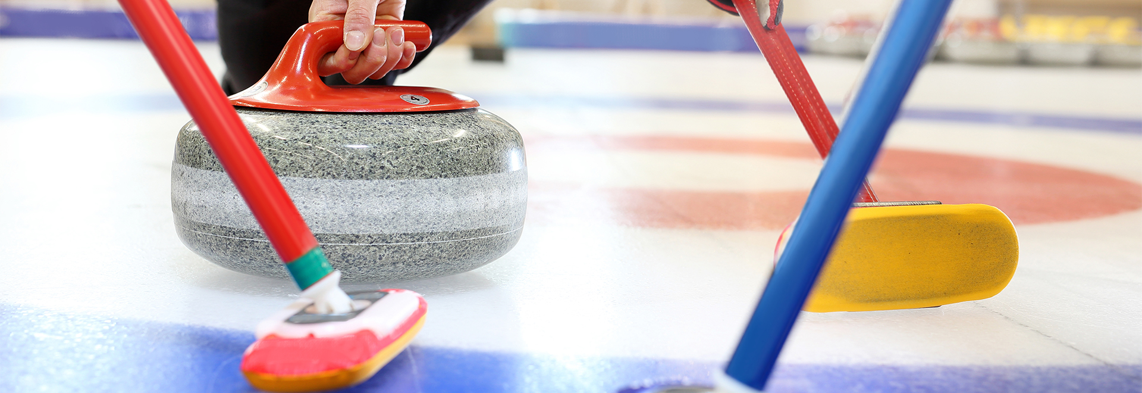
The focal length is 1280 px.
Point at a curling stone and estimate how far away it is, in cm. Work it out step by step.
Position in the image: (360, 171)
Edge pixels: (175, 161), (524, 182)
Size in the image = sqrt((524 - 175)^2 + (182 - 161)^2) = 350 px
Actual size: about 28.5 cm
Distance = focal length * actual size / size in the image = 1280 * 28.5 / 350 = 104.2 cm
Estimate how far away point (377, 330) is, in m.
0.86
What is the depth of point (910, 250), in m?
1.06
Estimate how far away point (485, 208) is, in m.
1.07
